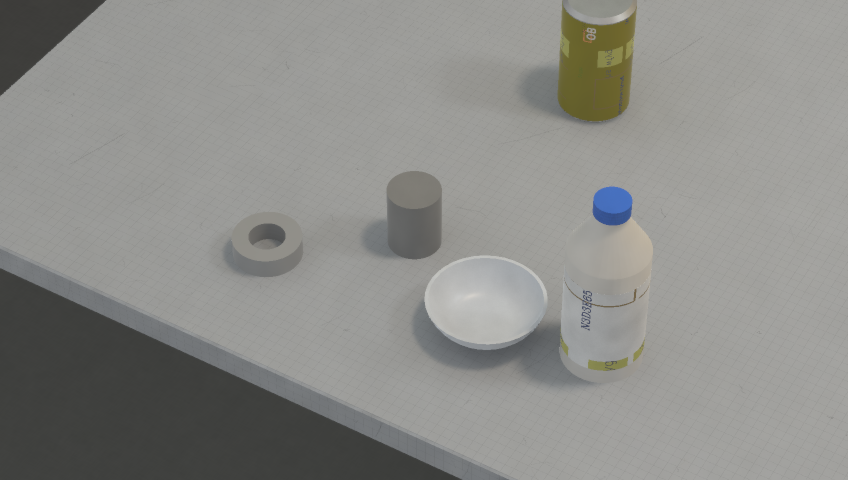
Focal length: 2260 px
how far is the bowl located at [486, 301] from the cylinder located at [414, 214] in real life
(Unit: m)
about 0.09 m
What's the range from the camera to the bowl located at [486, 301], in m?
about 1.90 m
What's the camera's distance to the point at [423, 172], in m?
about 1.93 m
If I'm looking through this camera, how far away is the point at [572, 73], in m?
about 2.03 m
